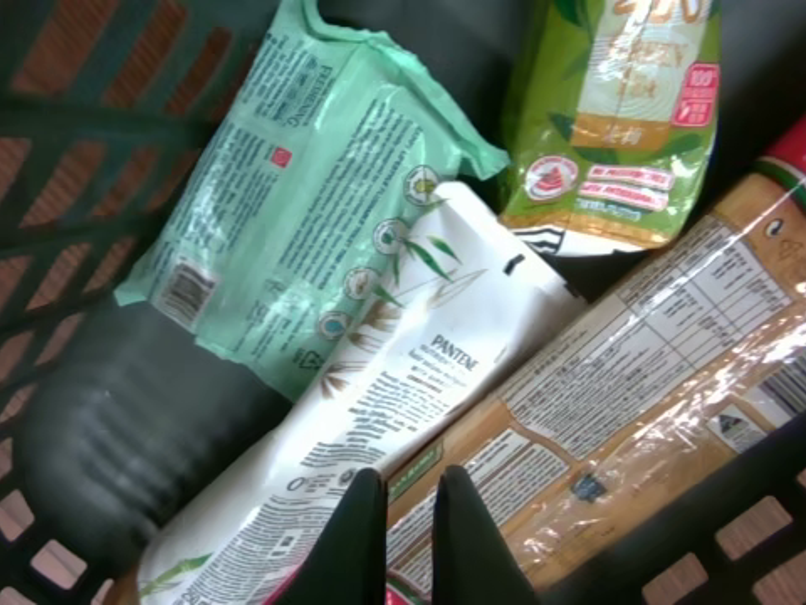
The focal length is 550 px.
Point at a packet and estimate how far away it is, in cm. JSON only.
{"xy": [345, 135], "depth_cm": 16.0}
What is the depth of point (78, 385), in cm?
21.9
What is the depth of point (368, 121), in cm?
15.8
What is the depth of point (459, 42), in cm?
17.4
